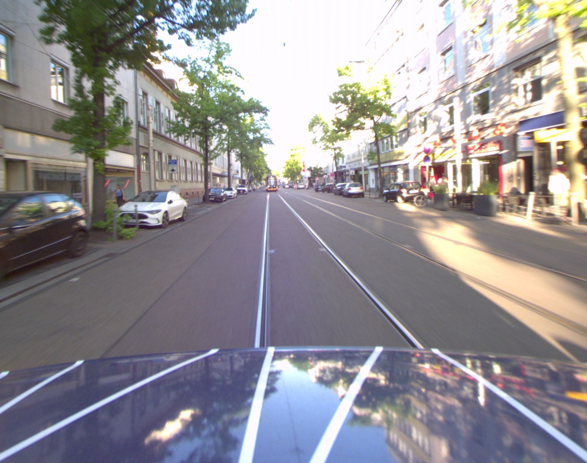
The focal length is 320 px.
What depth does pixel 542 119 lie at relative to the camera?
1469 centimetres

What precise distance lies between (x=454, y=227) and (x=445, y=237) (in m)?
2.45

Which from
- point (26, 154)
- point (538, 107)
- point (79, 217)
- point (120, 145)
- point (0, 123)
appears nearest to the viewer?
point (79, 217)

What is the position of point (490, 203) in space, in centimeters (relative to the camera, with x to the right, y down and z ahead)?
(750, -117, 1277)

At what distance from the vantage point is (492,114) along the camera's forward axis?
19.1m

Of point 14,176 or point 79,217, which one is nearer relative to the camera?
point 79,217

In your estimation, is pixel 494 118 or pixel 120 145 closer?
pixel 120 145

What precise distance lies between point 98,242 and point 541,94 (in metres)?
20.7

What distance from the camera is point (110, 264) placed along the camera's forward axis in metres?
7.38

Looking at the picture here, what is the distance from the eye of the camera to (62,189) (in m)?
15.9

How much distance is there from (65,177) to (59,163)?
8.72 feet

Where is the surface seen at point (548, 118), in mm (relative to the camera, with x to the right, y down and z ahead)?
(11234, -5075, 14378)

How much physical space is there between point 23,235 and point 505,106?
22.3 m

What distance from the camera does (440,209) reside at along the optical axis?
16305 millimetres

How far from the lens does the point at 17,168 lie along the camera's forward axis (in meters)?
11.6

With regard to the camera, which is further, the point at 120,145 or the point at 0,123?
the point at 0,123

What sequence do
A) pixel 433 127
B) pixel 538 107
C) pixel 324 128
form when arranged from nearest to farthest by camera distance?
pixel 538 107
pixel 433 127
pixel 324 128

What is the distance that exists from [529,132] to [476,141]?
5.52 m

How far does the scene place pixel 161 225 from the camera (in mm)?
11923

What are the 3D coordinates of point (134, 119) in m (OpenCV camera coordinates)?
(-11.33, -7.90, 20.93)

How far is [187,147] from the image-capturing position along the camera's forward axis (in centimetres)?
3501

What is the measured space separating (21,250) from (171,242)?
171 inches

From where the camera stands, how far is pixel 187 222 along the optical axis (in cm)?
1504
